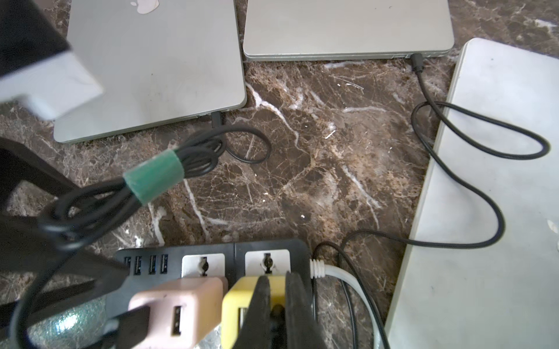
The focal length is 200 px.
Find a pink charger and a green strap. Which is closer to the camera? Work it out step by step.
Pink charger: at (178, 308), depth ≈ 10.4 cm
Green strap: at (154, 176), depth ≈ 7.7 cm
Compare the depths: 7.7 < 10.4
Closer: green strap
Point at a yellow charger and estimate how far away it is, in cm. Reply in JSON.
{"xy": [239, 299], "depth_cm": 9.8}
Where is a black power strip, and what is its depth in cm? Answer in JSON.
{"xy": [236, 251], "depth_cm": 14.9}
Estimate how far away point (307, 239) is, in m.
0.17
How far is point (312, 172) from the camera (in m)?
0.19
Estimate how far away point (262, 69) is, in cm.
21.7
